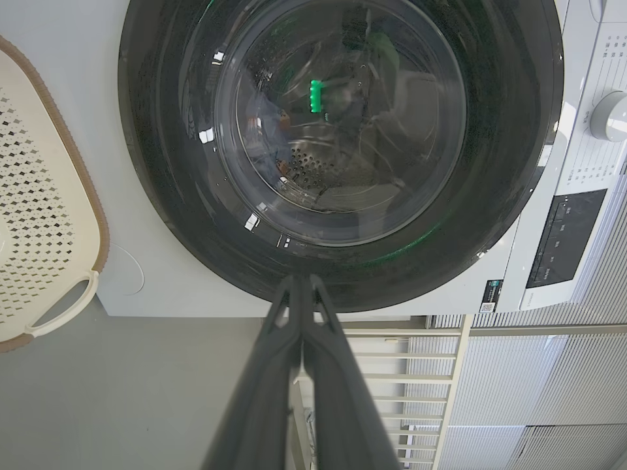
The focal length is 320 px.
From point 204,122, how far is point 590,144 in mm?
421

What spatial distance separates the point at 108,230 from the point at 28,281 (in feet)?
0.340

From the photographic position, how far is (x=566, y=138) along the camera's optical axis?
33.1 cm

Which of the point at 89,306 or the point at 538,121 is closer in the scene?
the point at 538,121

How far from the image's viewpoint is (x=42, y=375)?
43.0cm

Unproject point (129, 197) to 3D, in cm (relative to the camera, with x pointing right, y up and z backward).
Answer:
(-24.5, 5.0, -41.5)

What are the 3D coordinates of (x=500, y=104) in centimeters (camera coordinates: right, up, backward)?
(18.2, 12.7, -30.4)

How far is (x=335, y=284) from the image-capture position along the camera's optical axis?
41.4 centimetres

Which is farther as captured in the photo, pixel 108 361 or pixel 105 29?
pixel 108 361

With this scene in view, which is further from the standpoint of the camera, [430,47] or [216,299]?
[216,299]

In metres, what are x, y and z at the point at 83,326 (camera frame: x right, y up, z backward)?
(-0.372, -0.149, -0.502)

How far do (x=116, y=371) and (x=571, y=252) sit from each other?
0.756 meters

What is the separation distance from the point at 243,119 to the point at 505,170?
0.295 m

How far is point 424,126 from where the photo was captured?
35.9 cm

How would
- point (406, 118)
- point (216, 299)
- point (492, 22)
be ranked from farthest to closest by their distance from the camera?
point (216, 299)
point (406, 118)
point (492, 22)

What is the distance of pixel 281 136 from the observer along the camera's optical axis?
0.390 m

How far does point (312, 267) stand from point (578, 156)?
32.9 cm

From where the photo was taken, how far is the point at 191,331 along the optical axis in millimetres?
843

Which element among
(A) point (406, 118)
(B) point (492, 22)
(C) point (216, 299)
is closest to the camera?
(B) point (492, 22)

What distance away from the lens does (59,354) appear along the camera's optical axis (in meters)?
0.457

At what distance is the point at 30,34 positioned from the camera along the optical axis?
12.54 inches

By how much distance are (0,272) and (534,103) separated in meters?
0.621

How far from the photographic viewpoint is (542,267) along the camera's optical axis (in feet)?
1.418
